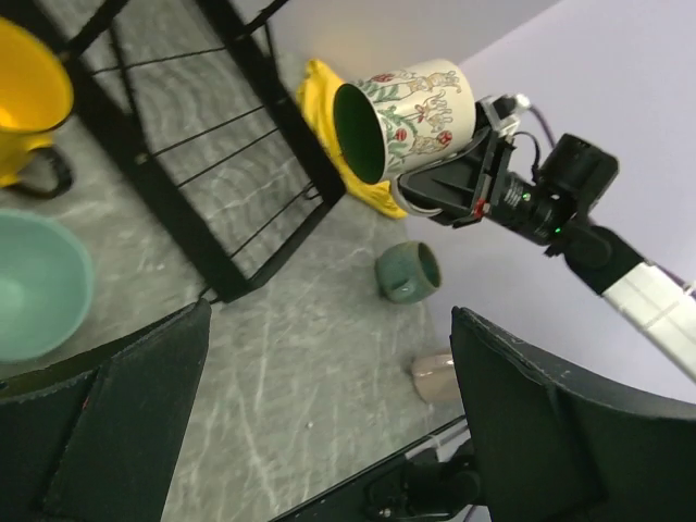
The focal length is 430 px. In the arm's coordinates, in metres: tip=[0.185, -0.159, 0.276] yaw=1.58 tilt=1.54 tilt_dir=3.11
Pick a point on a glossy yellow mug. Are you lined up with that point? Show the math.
Glossy yellow mug: at (35, 82)
Where the gripper would land if it went straight down: (17, 430)
Offset right in the picture ≈ -0.105 m (measured in the arm's xy plane; from this camera angle, the point appears right of the landing spot)
Offset up in the picture ≈ 0.211 m
Picture right, in the arm's axes = (cos(yaw), sin(yaw)) = (cos(1.58), sin(1.58)) = (-0.009, 1.000)
Picture up, in the arm's axes = (-sin(yaw), cos(yaw)) = (-1.000, -0.009)
Move = offset right × picture right + offset up × picture up = -0.105 × (-0.009, 1.000) + 0.211 × (-1.000, -0.009) = (-0.210, -0.107) m
Target = tip + move = (0.185, -0.159) + (-0.210, -0.107) = (-0.025, -0.266) m
Distance to move = √((-0.210)² + (-0.107)²) = 0.236 m
Lined up (within 0.02 m)? 0.236 ≥ 0.02, so no
